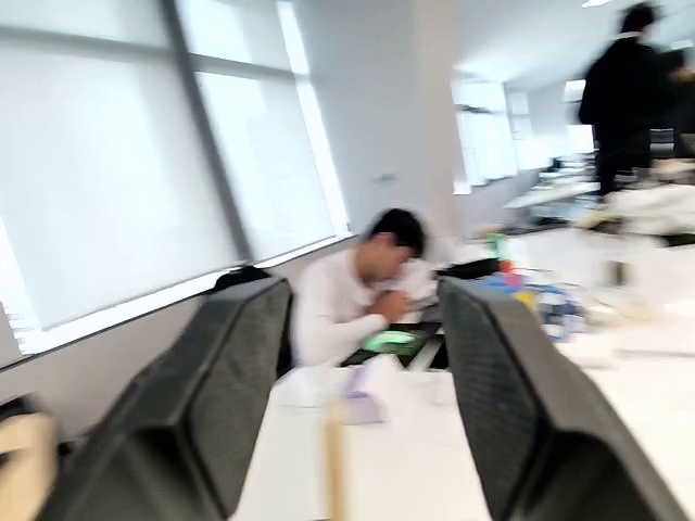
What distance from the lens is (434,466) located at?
479mm

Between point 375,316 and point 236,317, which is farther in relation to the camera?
point 375,316

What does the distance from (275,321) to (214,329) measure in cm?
2.5

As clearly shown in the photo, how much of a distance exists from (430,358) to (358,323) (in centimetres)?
29.7

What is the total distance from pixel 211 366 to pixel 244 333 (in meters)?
0.01

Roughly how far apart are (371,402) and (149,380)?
2.002 ft

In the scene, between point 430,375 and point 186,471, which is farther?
point 430,375

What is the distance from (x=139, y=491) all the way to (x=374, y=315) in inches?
40.56

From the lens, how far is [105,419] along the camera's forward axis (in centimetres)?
5.4

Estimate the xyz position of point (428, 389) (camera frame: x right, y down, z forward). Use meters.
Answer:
(0.155, 0.231, 0.675)

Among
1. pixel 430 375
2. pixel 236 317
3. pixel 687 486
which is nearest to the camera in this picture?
pixel 236 317

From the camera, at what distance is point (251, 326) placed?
7.4 cm

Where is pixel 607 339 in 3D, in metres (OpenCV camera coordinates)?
(0.511, 0.127, 0.663)

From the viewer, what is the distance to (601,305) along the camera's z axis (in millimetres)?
800

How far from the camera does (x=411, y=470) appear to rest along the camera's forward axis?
19.05 inches

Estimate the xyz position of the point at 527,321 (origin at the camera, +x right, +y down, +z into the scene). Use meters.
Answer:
(0.035, 0.009, 0.066)

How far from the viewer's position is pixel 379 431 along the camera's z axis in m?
0.59

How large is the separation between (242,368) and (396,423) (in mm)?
592

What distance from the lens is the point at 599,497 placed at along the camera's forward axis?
4.7 cm

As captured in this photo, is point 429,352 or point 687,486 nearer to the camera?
point 687,486

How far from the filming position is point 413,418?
1.970 ft

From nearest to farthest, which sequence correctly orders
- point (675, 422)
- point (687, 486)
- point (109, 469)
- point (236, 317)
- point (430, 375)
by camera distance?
point (109, 469) → point (236, 317) → point (687, 486) → point (675, 422) → point (430, 375)

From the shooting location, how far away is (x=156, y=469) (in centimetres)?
5.4
